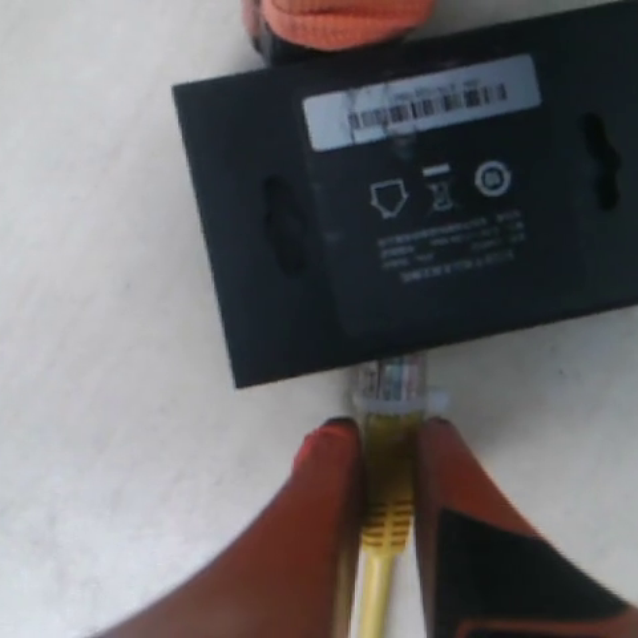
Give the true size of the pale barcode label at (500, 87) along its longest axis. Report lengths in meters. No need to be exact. 0.04 meters
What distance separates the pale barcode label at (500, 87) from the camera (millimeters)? 104 millimeters
